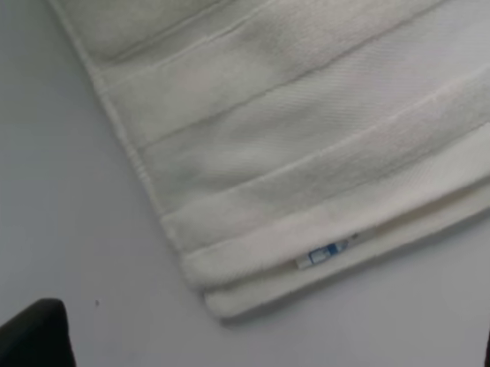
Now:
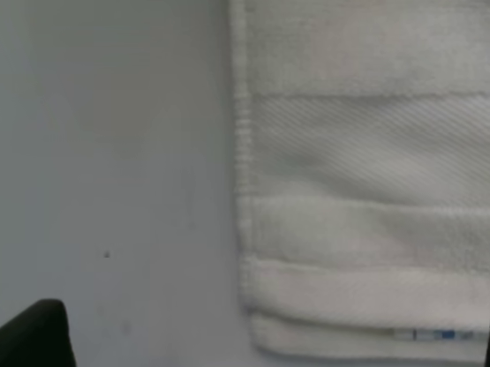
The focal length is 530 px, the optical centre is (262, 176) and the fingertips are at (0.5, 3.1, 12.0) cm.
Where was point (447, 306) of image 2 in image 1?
[318, 229]
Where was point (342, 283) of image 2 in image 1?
[245, 244]
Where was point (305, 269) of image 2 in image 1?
[219, 246]
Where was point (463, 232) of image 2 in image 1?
[305, 176]
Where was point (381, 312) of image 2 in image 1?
[280, 252]
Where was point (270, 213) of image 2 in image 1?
[182, 219]
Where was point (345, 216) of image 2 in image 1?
[229, 200]
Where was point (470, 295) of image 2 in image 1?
[329, 216]
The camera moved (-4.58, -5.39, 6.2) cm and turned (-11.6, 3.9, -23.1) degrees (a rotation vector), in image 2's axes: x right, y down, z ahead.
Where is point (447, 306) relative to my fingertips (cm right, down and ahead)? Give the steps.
Same point in image 1: (318, 229)
Lens distortion: small
Without the rotation = (318, 229) rotated by (11.6, -3.9, 23.1) degrees = (279, 135)
Shift in y = 135 - 306 = -171 px
Pixels from centre = 135 - 176 = -41 px
Depth = (focal length * move down - pixels from centre * move ahead) / shift = (530 * (-5.39) - (-41) * 6.2) / (-171) = (-2856.7 - (-254.2)) / (-171) = -2602.5 / (-171) = 15.2 cm
Right of the camera = (x - centre x) * depth / focal length = (447 - 262) * 15.2 / 530 = 5.3 cm
Down from the camera = (y - centre y) * depth / focal length = (306 - 176) * 15.2 / 530 = 3.7 cm
Offset = (right, down, depth) - fingertips = (5.3, 3.7, 15.2) - (0.5, 3.1, 12.0) = (4.8, 0.6, 3.2) cm
Is that point where the fingertips would close? no
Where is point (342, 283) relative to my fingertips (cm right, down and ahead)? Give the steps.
Same point in image 1: (245, 244)
Lens distortion: small
Without the rotation = (245, 244) rotated by (11.6, -3.9, 23.1) degrees = (206, 120)
Shift in y = 120 - 283 = -163 px
Pixels from centre = 120 - 176 = -56 px
Depth = (focal length * move down - pixels from centre * move ahead) / shift = (530 * (-5.39) - (-56) * 6.2) / (-163) = (-2856.7 - (-347.2)) / (-163) = -2509.5 / (-163) = 15.4 cm
Right of the camera = (x - centre x) * depth / focal length = (342 - 262) * 15.4 / 530 = 2.3 cm
Down from the camera = (y - centre y) * depth / focal length = (283 - 176) * 15.4 / 530 = 3.1 cm
Offset = (right, down, depth) - fingertips = (2.3, 3.1, 15.4) - (0.5, 3.1, 12.0) = (1.8, 0.0, 3.4) cm
Is that point where the fingertips would close? no
